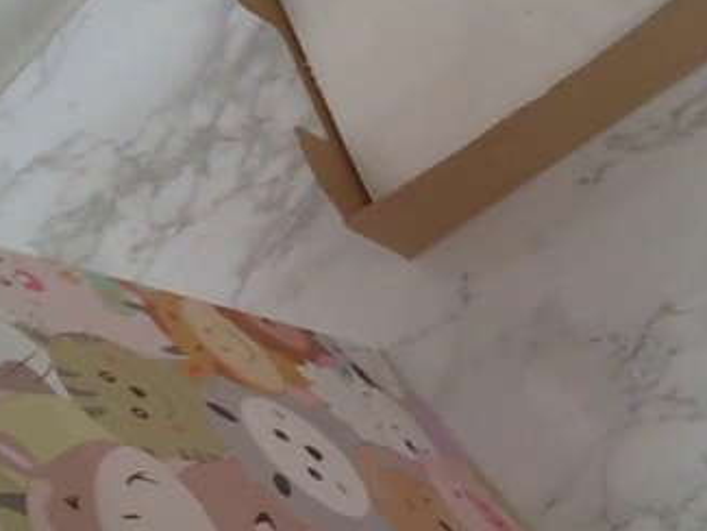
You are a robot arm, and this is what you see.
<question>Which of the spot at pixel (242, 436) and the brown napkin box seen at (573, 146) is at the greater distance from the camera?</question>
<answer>The brown napkin box seen at (573, 146).</answer>
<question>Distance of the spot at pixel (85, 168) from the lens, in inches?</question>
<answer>22.3 inches.</answer>
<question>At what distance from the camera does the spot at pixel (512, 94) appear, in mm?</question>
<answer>379 millimeters.</answer>
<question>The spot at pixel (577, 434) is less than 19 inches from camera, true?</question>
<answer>Yes.</answer>
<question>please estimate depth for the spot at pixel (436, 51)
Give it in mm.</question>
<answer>406 millimeters.</answer>
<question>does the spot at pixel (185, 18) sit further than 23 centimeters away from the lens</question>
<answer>Yes.</answer>
